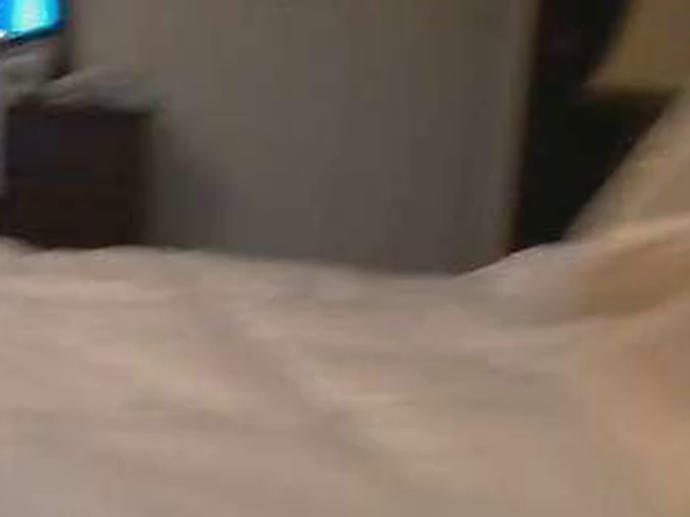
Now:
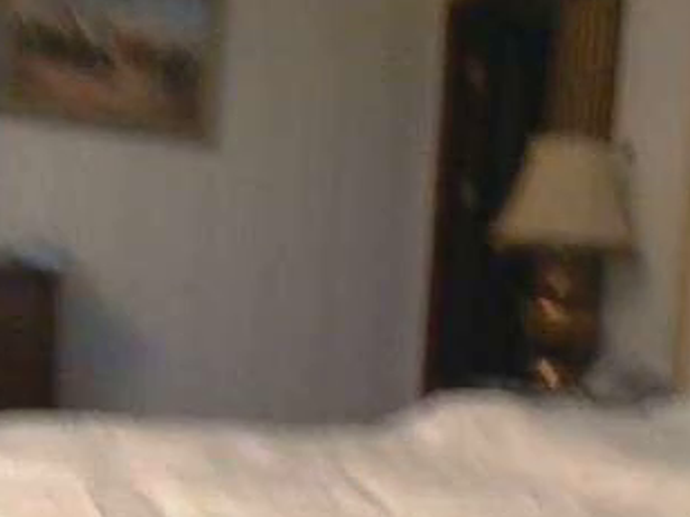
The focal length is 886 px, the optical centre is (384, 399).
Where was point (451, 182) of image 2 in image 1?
[548, 30]
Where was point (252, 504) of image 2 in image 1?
[334, 327]
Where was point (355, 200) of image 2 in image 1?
[445, 48]
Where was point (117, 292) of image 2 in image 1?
[203, 140]
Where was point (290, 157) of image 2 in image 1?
[380, 1]
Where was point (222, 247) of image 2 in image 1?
[309, 96]
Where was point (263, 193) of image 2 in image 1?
[351, 39]
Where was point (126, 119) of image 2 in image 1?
out of view
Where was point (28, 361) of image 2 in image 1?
[117, 206]
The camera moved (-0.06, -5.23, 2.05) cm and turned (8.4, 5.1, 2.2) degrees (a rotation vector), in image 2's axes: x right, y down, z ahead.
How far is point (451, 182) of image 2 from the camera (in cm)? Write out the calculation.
Same point in image 1: (548, 30)
Lens distortion: small
Without the rotation = (548, 30) rotated by (-8.4, -5.1, -2.2) degrees = (451, 174)
Shift in y = 174 - 182 = -8 px, too small to triangulate
Estimated depth ≈ 375.4 cm
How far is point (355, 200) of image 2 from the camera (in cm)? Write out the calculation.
Same point in image 1: (445, 48)
Lens distortion: small
Without the rotation = (445, 48) rotated by (-8.4, -5.1, -2.2) degrees = (354, 191)
Shift in y = 191 - 200 = -9 px, too small to triangulate
Estimated depth ≈ 374.6 cm
